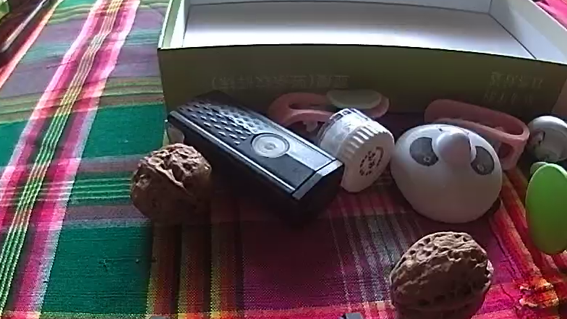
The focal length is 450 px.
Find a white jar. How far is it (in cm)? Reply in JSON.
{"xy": [358, 150], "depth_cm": 14.9}
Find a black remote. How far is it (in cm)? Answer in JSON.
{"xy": [257, 154], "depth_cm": 14.8}
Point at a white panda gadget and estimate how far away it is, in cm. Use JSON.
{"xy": [448, 172], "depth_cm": 15.2}
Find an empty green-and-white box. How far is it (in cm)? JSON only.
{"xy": [372, 71], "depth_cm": 18.2}
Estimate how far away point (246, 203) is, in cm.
16.3
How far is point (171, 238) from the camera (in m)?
0.154
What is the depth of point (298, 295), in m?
0.137
